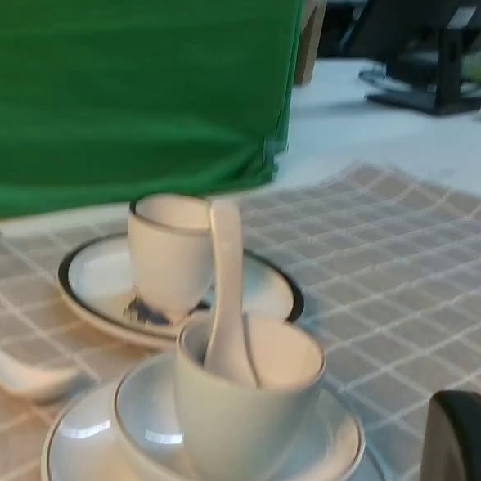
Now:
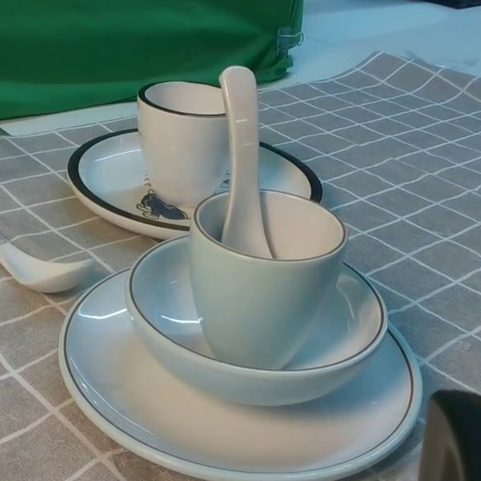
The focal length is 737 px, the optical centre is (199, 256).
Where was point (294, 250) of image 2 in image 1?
[276, 375]
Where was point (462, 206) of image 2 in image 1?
[439, 318]
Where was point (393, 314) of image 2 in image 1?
[370, 431]
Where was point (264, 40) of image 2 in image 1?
[251, 149]
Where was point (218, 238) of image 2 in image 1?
[202, 362]
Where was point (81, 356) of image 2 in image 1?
[63, 470]
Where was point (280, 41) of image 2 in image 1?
[266, 149]
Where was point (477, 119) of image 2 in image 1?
[454, 228]
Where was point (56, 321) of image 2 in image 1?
[40, 430]
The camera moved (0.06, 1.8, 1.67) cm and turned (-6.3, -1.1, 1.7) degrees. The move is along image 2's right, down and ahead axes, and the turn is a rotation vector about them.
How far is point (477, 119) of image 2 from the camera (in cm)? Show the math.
Same point in image 1: (454, 228)
Lens distortion: small
Corrected for the turn = (454, 228) rotated by (6.3, 1.1, -1.7) degrees = (471, 138)
Disparity in y = 138 - 119 = 19 px
Pixels from centre = 138 - 256 = -118 px
Depth = (focal length · move down - pixels from centre · move ahead) / disparity = (737 · 1.8 - (-118) · 1.67) / 19 = (1326.6 - (-197.06)) / 19 = 1523.66 / 19 = 80.2 cm
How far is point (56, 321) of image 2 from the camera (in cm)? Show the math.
Same point in image 1: (40, 430)
Lens distortion: small
Corrected for the turn = (40, 430) rotated by (6.3, 1.1, -1.7) degrees = (62, 350)
Disparity in y = 350 - 321 = 29 px
Pixels from centre = 350 - 256 = 94 px
Depth = (focal length · move down - pixels from centre · move ahead) / disparity = (737 · 1.8 - 94 · 1.67) / 29 = (1326.6 - 156.98) / 29 = 1169.62 / 29 = 40.3 cm
